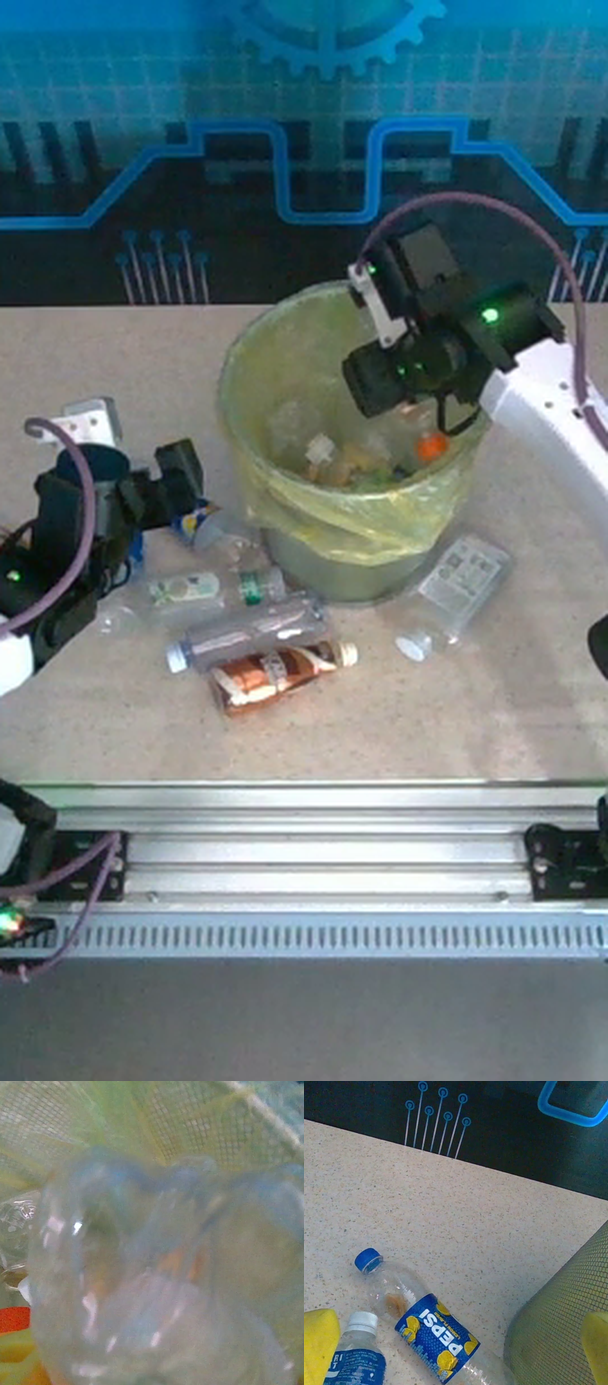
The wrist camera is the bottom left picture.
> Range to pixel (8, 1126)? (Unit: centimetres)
About 13.7 cm.
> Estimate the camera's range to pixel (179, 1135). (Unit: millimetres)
Looks like 124 mm.
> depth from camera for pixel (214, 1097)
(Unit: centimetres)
That's 9.7 cm.
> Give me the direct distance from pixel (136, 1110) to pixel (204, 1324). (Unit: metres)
Around 0.106 m, point to point.
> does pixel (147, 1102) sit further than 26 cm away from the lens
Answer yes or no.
No.
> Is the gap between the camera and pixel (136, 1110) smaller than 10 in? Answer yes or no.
Yes.
